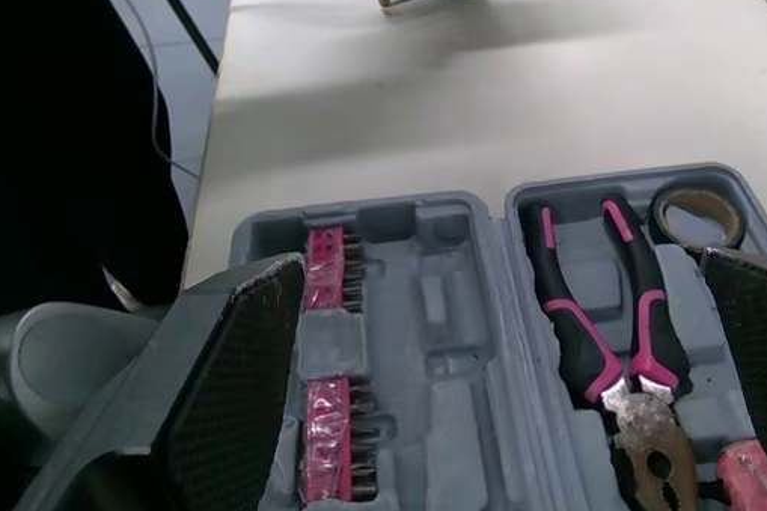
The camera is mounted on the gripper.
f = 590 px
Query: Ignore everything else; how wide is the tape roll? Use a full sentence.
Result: The width of the tape roll is 4.4 cm.
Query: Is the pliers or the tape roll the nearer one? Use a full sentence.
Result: Between the pliers and the tape roll, the lens is nearest to the pliers.
